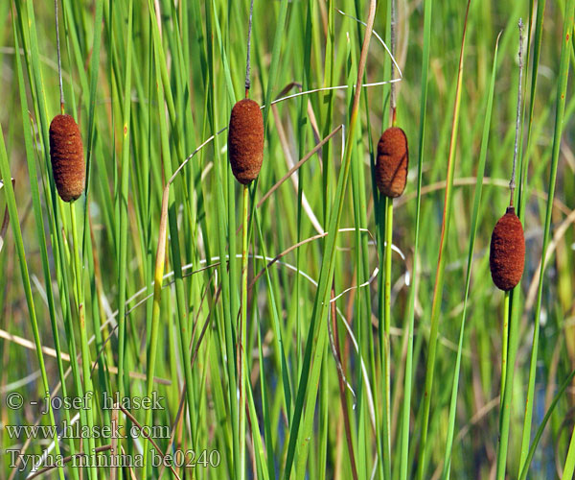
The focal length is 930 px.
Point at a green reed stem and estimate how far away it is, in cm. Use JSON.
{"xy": [504, 341], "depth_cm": 40.7}
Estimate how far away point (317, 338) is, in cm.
40.1
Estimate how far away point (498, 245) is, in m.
0.394
